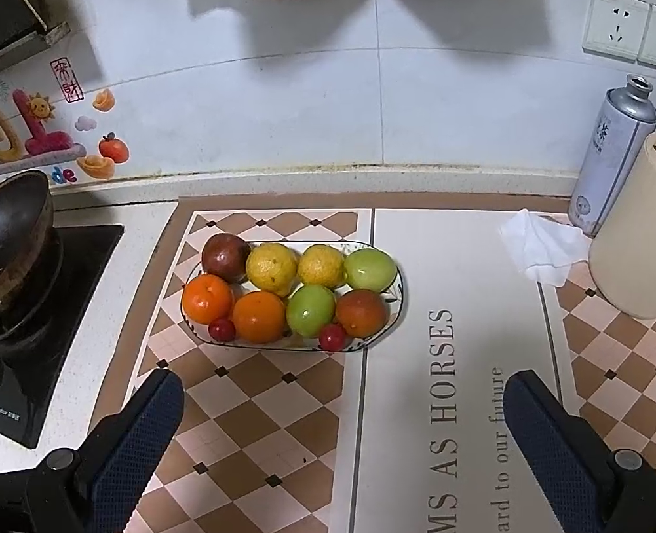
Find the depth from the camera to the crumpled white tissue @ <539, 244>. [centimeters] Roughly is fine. 50 centimeters
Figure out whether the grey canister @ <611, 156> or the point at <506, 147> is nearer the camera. The grey canister @ <611, 156>
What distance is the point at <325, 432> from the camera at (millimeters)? 398 millimeters
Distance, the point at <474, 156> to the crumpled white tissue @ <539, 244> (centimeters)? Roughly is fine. 16 centimeters
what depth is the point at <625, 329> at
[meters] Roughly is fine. 0.41 meters
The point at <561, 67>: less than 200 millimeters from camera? No
